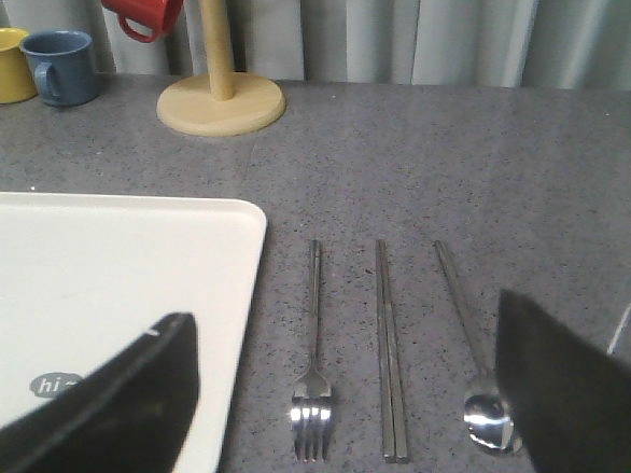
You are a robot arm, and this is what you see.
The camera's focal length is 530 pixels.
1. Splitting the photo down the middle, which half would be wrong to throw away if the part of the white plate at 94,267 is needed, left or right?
left
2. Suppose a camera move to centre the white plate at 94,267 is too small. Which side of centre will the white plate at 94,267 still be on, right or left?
left
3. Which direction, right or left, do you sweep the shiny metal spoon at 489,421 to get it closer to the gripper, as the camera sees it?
left
